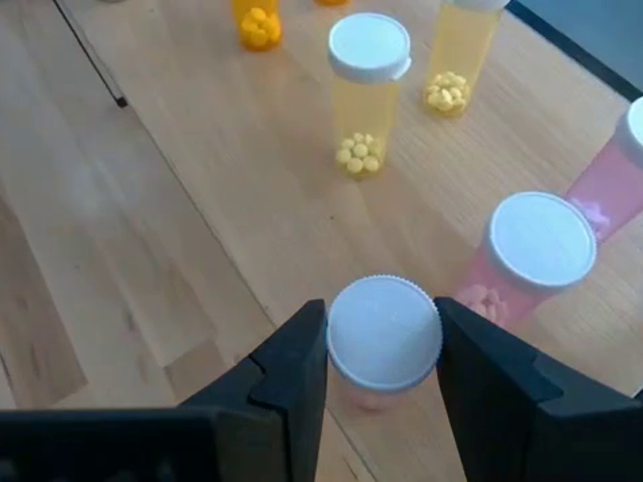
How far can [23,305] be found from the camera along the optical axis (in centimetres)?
32.3

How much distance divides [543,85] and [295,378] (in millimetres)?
207

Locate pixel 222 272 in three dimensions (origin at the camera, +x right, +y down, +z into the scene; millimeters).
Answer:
(-73, 24, 329)

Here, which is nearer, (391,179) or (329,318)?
(329,318)

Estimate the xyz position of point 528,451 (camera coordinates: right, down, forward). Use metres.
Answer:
(0.029, 0.030, 0.060)

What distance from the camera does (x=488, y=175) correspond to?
187 millimetres

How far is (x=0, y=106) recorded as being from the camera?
41.2 cm

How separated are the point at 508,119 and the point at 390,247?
0.088 meters

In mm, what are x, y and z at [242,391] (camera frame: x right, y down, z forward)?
(-11, 22, 63)

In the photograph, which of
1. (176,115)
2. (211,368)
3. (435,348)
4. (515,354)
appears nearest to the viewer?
(515,354)

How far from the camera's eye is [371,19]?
14.4 cm

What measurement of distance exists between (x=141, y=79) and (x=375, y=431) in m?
0.192

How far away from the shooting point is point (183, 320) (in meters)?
0.314

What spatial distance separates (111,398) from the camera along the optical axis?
11.47 inches

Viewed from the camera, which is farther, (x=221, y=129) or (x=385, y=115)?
(x=221, y=129)

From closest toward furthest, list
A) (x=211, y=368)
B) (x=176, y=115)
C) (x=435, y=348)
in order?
(x=435, y=348) < (x=176, y=115) < (x=211, y=368)

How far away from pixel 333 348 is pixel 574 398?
2.02 inches

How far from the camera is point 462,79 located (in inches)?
7.42

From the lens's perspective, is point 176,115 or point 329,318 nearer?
point 329,318

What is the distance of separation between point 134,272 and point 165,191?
0.236 ft

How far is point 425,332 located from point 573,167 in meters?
0.137

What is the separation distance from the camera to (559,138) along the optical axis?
195 mm

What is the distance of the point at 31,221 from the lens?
1.166 ft
